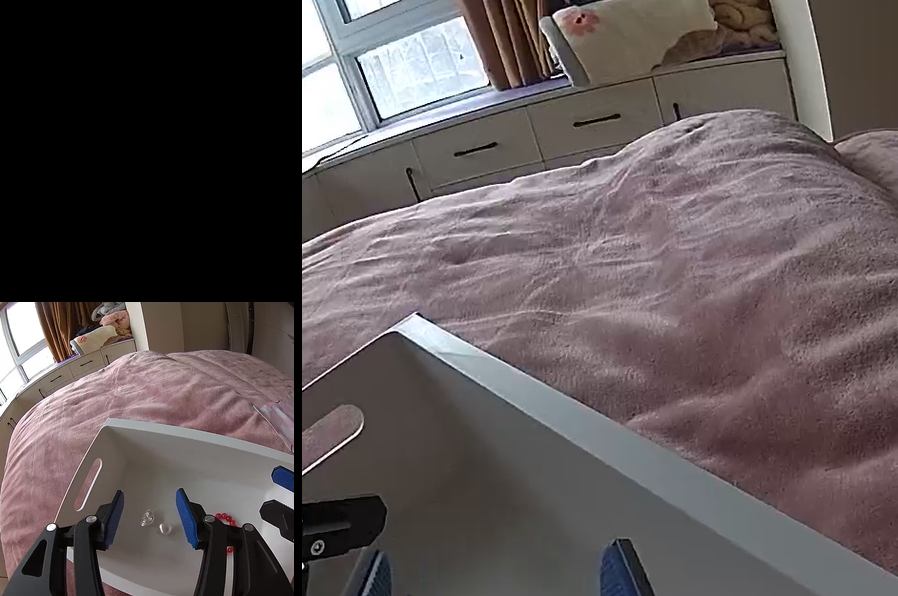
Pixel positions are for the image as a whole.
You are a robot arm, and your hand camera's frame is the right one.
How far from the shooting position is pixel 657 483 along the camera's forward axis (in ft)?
0.502

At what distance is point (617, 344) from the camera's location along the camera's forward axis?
0.386 meters

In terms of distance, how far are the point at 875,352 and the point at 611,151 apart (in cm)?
142.5

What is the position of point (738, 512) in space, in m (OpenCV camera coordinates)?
(0.036, 0.052, 0.137)

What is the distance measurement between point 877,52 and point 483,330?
3.750ft

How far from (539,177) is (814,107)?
35.45 inches

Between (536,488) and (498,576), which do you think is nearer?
(536,488)

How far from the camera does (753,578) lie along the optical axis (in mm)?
129

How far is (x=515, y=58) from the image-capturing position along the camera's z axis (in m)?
1.935

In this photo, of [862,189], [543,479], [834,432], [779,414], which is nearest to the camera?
[543,479]

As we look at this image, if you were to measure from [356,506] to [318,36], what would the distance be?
2.471 meters

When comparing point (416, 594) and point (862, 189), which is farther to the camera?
point (862, 189)

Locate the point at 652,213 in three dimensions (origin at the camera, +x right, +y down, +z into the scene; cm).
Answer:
(4.8, -7.7, 52.3)

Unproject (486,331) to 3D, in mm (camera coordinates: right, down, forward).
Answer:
(-89, 27, 458)

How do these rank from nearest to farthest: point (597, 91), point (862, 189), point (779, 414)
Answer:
point (779, 414)
point (862, 189)
point (597, 91)

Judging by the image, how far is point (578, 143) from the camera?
1.619m

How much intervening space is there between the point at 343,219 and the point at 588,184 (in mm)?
1338

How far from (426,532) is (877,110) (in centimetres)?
129.1

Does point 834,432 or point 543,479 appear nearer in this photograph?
point 543,479

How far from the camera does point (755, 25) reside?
1.485 m

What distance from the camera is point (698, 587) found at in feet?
0.507

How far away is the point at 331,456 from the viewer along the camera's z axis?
280 millimetres

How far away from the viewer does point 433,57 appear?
7.002ft
